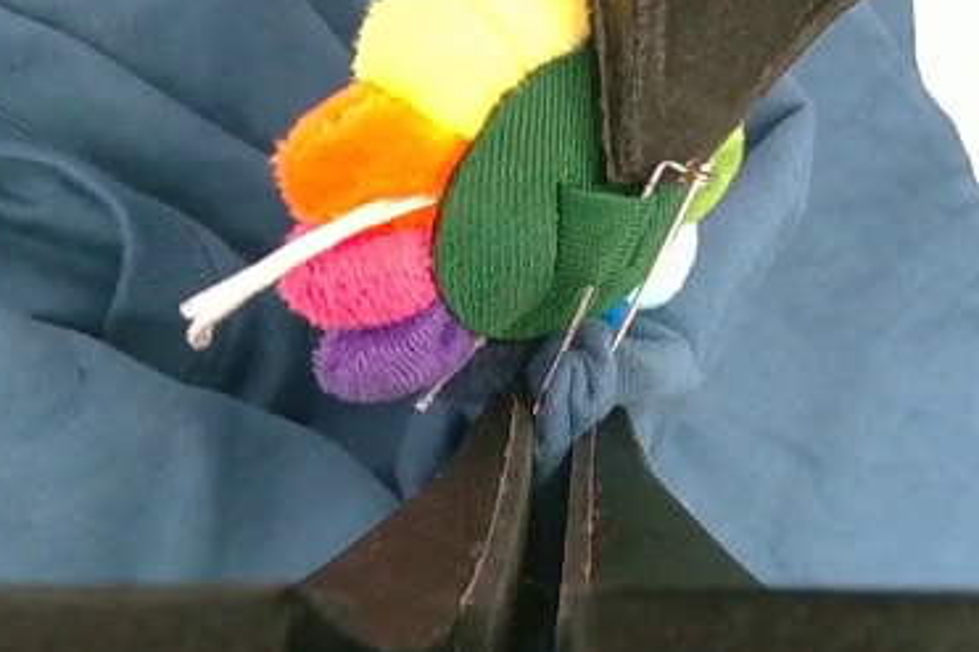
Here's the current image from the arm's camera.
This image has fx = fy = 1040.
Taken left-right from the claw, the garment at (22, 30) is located 10.6 centimeters left.
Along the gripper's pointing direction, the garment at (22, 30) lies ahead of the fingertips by 8.2 centimeters.
